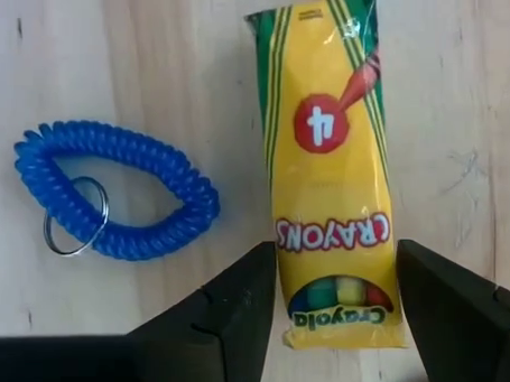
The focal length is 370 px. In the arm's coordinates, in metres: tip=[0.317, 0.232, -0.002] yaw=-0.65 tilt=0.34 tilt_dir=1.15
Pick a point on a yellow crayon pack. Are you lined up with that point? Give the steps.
Yellow crayon pack: at (328, 168)
Where the gripper would land: (345, 262)
Error right in the image ≈ -0.004 m
Error up in the image ≈ 0.027 m
Image right, in the arm's axes = (cos(yaw), sin(yaw)) = (cos(-0.65), sin(-0.65)) = (0.796, -0.605)
Image up, in the arm's axes = (-sin(yaw), cos(yaw)) = (0.605, 0.796)
Move = error right × image right + error up × image up = -0.004 × (0.796, -0.605) + 0.027 × (0.605, 0.796) = (0.013, 0.024) m
Goal = tip + move = (0.317, 0.232) + (0.013, 0.024) = (0.330, 0.256) m
Distance to move = √(0.013² + 0.024²) = 0.027 m
Lined up (within 0.02 m)? 0.027 ≥ 0.02, so no
